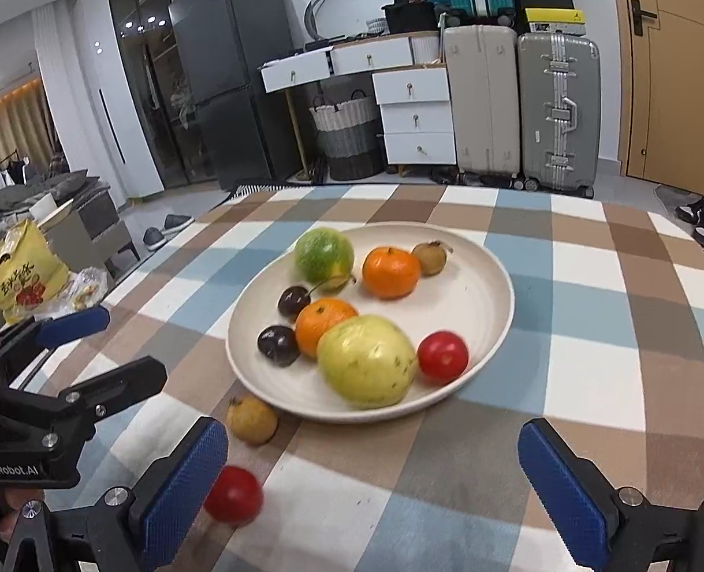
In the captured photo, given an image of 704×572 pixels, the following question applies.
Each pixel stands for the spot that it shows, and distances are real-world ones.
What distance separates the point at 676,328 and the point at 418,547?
237 millimetres

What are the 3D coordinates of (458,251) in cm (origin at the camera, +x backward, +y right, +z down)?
(-27.9, 8.6, -2.9)

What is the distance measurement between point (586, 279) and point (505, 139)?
55.82 inches

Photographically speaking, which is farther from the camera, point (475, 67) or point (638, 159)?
point (638, 159)

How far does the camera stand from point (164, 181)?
281.7 cm

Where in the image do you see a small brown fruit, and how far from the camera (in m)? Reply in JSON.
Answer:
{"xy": [429, 258], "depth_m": 0.271}

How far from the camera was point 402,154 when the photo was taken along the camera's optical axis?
1697 millimetres

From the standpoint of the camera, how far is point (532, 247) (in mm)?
297

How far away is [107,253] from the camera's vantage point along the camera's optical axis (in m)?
1.55

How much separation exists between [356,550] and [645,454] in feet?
0.52

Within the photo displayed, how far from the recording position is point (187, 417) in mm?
216

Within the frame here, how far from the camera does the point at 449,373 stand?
0.18 meters

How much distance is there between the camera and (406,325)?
0.799 feet

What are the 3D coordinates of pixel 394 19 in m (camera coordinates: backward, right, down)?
(-1.331, 0.173, -1.281)

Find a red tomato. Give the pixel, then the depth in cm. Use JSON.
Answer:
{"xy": [443, 353], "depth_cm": 18.1}

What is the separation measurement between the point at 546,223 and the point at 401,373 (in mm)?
262

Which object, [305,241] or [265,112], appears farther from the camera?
[265,112]

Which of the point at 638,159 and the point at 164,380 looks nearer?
the point at 164,380

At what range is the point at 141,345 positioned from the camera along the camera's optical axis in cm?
29.8
